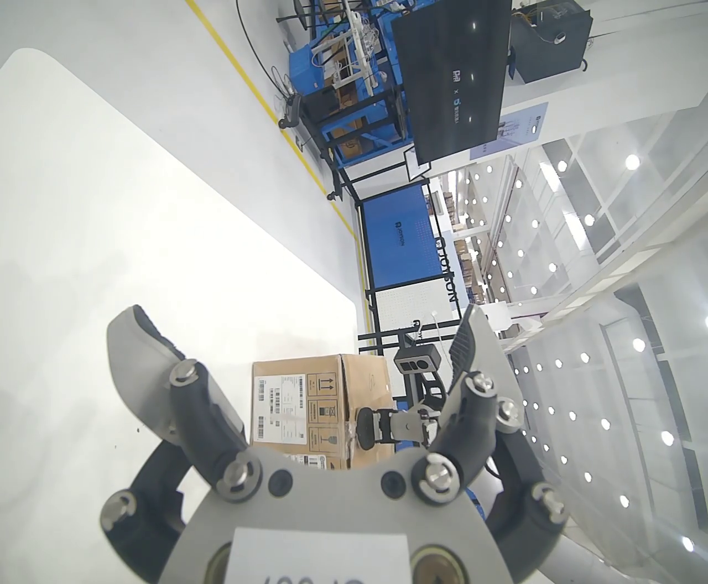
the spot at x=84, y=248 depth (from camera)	0.25m.
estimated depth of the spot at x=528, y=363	5.76m.
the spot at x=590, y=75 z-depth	2.58m.
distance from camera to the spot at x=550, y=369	5.34m.
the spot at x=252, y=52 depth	2.04m.
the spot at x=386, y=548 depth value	0.05m.
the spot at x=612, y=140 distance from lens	3.41m.
